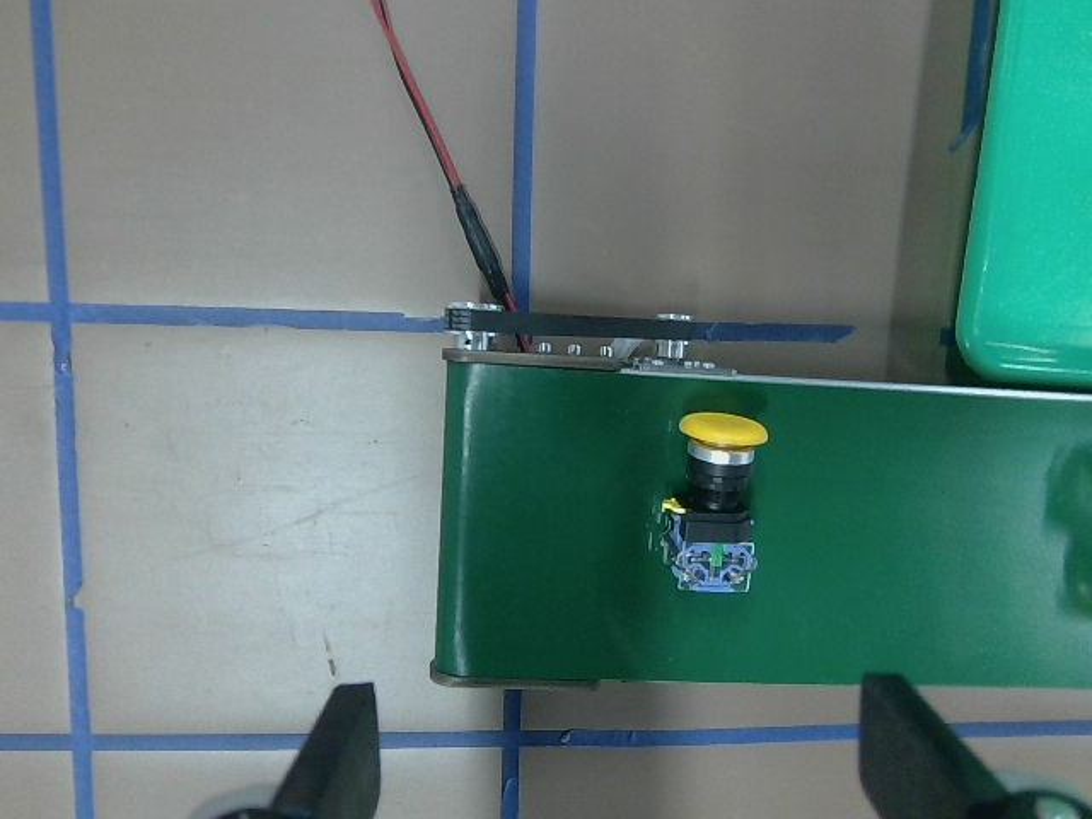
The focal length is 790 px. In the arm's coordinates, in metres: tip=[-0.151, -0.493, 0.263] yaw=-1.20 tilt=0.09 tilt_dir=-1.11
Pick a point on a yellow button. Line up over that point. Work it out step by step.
Yellow button: pixel (719, 430)
Spot straight below the gripper: (541, 490)
Offset right in the image ≈ 0.080 m
Offset up in the image ≈ 0.027 m
Image right, in the arm's axes = (cos(yaw), sin(yaw)) = (cos(-1.20), sin(-1.20)) = (0.362, -0.932)
Image up, in the arm's axes = (-sin(yaw), cos(yaw)) = (0.932, 0.362)
Move = offset right × image right + offset up × image up = 0.080 × (0.362, -0.932) + 0.027 × (0.932, 0.362) = (0.054, -0.065) m
Goal = tip + move = (-0.151, -0.493) + (0.054, -0.065) = (-0.097, -0.558) m
Distance to move = √(0.054² + (-0.065)²) = 0.085 m
Lined up before moving (within 0.02 m)? 0.085 ≥ 0.02, so no
